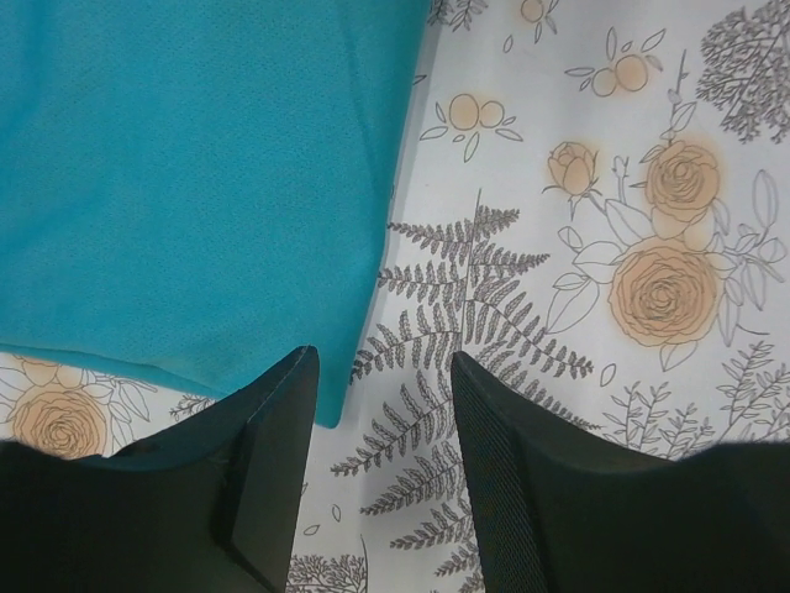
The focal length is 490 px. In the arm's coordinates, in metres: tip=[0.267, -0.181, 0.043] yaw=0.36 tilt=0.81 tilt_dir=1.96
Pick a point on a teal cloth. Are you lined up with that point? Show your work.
Teal cloth: at (199, 148)
Spot straight below the gripper: (384, 343)
Offset right in the picture ≈ -0.065 m
Offset up in the picture ≈ 0.069 m
Picture right, in the arm's axes = (cos(yaw), sin(yaw)) = (cos(0.36), sin(0.36)) = (0.936, 0.352)
Picture up, in the arm's axes = (-sin(yaw), cos(yaw)) = (-0.352, 0.936)
Move = offset right · picture right + offset up · picture up = -0.065 · (0.936, 0.352) + 0.069 · (-0.352, 0.936) = (-0.085, 0.042) m
Target = tip + move = (0.267, -0.181) + (-0.085, 0.042) = (0.182, -0.139) m
Length of the move = √((-0.085)² + 0.042²) = 0.095 m
Lined up (within 0.02 m)? 0.095 ≥ 0.02, so no
